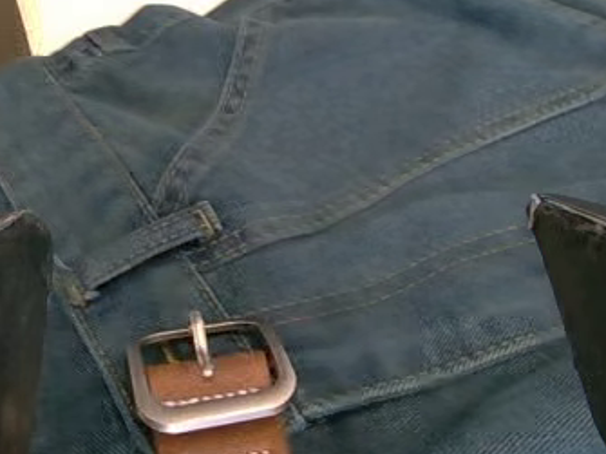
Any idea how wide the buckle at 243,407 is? ~0.038 meters.
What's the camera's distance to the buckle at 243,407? ~0.163 meters.
